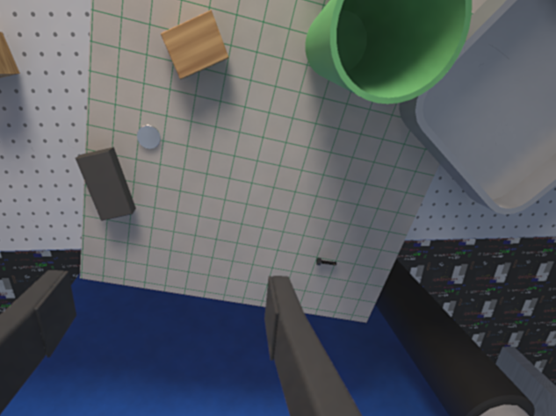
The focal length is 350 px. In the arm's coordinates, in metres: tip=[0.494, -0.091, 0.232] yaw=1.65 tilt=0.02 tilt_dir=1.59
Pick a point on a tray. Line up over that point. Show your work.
Tray: pixel (496, 106)
Going straight down, the gripper lands at: (197, 179)
Offset right in the image ≈ 0.243 m
Offset up in the image ≈ 0.067 m
Image right, in the arm's axes = (cos(yaw), sin(yaw)) = (cos(1.65), sin(1.65)) = (-0.079, 0.997)
Image up, in the arm's axes = (-sin(yaw), cos(yaw)) = (-0.997, -0.079)
Move = offset right · image right + offset up · image up = 0.243 · (-0.079, 0.997) + 0.067 · (-0.997, -0.079) = (-0.086, 0.237) m
Goal = tip + move = (0.494, -0.091) + (-0.086, 0.237) = (0.408, 0.146) m
Length of the move = √((-0.086)² + 0.237²) = 0.252 m
Lined up to begin with (within 0.02 m)? 0.252 ≥ 0.02, so no
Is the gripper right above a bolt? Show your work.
Bolt: pixel (324, 261)
Going straight down, the gripper lands at: (197, 179)
Offset right in the image ≈ 0.121 m
Offset up in the image ≈ -0.077 m
Image right, in the arm's axes = (cos(yaw), sin(yaw)) = (cos(1.65), sin(1.65)) = (-0.079, 0.997)
Image up, in the arm's axes = (-sin(yaw), cos(yaw)) = (-0.997, -0.079)
Move = offset right · image right + offset up · image up = 0.121 · (-0.079, 0.997) + (-0.077) · (-0.997, -0.079) = (0.067, 0.127) m
Goal = tip + move = (0.494, -0.091) + (0.067, 0.127) = (0.561, 0.036) m
Length of the move = √(0.067² + 0.127²) = 0.144 m
Lined up (within 0.02 m)? 0.144 ≥ 0.02, so no
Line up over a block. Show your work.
Block: pixel (106, 183)
Going straight down, the gripper lands at: (197, 179)
Offset right in the image ≈ -0.071 m
Offset up in the image ≈ -0.001 m
Image right, in the arm's axes = (cos(yaw), sin(yaw)) = (cos(1.65), sin(1.65)) = (-0.079, 0.997)
Image up, in the arm's axes = (-sin(yaw), cos(yaw)) = (-0.997, -0.079)
Move = offset right · image right + offset up · image up = -0.071 · (-0.079, 0.997) + (-0.001) · (-0.997, -0.079) = (0.007, -0.071) m
Goal = tip + move = (0.494, -0.091) + (0.007, -0.071) = (0.501, -0.162) m
Length of the move = √(0.007² + (-0.071)²) = 0.071 m
Lined up to begin with (within 0.02 m)? 0.071 ≥ 0.02, so no
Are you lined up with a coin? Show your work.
Coin: pixel (148, 136)
Going straight down, the gripper lands at: (197, 179)
Offset right in the image ≈ -0.037 m
Offset up in the image ≈ 0.035 m
Image right, in the arm's axes = (cos(yaw), sin(yaw)) = (cos(1.65), sin(1.65)) = (-0.079, 0.997)
Image up, in the arm's axes = (-sin(yaw), cos(yaw)) = (-0.997, -0.079)
Move = offset right · image right + offset up · image up = -0.037 · (-0.079, 0.997) + 0.035 · (-0.997, -0.079) = (-0.032, -0.040) m
Goal = tip + move = (0.494, -0.091) + (-0.032, -0.040) = (0.462, -0.131) m
Length of the move = √((-0.032)² + (-0.040)²) = 0.051 m
Lined up (within 0.02 m)? 0.051 ≥ 0.02, so no
